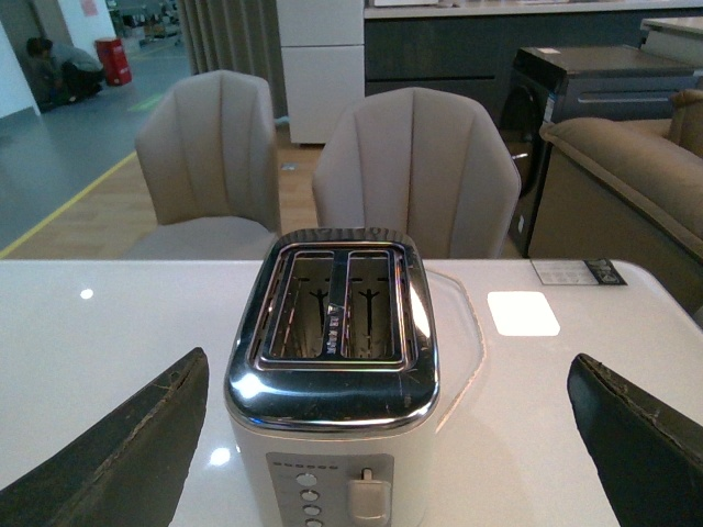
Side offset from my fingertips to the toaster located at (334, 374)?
Probably 2.0 cm left.
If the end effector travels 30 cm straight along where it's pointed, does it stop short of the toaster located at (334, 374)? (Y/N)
N
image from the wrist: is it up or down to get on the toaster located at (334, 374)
It's down.
